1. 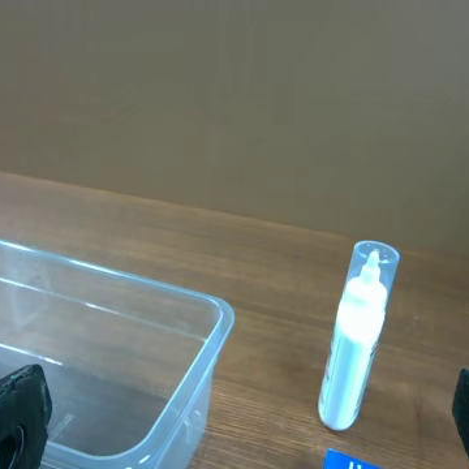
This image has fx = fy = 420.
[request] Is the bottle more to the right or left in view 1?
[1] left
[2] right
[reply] 2
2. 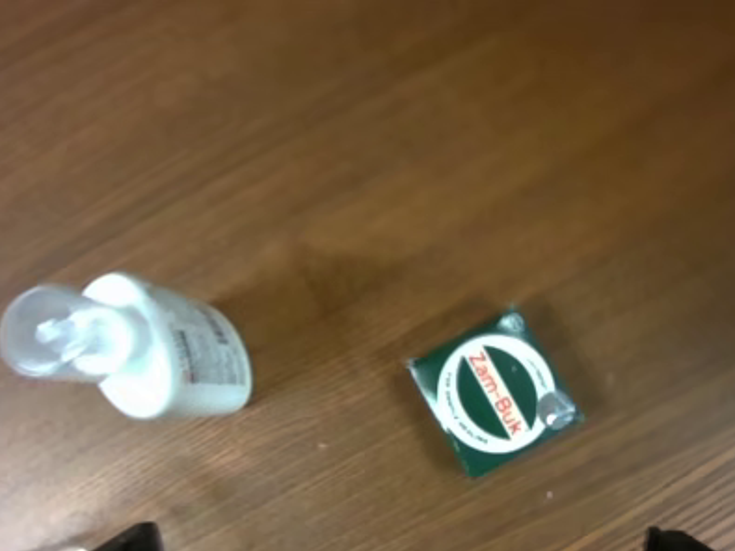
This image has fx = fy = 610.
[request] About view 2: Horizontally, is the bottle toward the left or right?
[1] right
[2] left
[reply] 2
